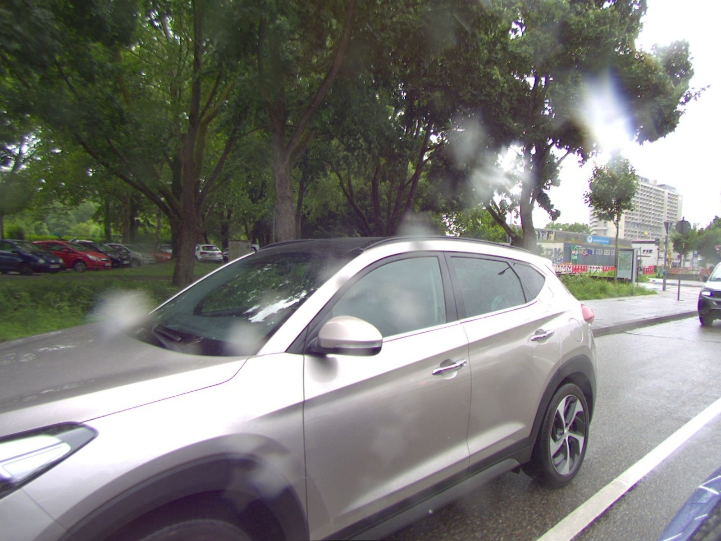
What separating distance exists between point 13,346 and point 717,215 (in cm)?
8147

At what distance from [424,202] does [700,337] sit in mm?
17203

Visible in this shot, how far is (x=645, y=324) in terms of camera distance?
39.1 ft

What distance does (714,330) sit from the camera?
35.9 feet

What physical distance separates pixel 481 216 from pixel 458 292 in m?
23.5

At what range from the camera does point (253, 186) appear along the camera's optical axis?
54524 mm

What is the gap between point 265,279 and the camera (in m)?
3.15

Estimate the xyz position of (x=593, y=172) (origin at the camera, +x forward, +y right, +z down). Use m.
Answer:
(21.88, 11.33, -4.59)

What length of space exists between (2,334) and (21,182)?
36.9 meters

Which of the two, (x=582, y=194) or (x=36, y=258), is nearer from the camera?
(x=36, y=258)

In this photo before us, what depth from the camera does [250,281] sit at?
10.2 feet

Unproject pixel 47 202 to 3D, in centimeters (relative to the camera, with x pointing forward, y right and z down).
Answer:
(3516, -2488, -523)

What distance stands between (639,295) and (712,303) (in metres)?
9.77

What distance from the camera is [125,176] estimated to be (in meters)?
16.2

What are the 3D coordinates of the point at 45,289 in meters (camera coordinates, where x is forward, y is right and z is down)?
(12.78, -9.08, 0.51)

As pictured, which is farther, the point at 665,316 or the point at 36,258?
the point at 36,258

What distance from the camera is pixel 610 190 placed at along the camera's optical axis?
21.2 m

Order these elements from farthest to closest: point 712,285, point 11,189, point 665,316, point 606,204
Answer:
1. point 11,189
2. point 606,204
3. point 665,316
4. point 712,285

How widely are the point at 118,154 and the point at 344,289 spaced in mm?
15905

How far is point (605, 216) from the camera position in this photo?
22.2m

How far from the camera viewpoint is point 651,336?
32.0ft

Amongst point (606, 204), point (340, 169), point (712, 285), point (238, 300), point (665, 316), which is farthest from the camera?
point (606, 204)

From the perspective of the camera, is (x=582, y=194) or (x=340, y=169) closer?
(x=340, y=169)
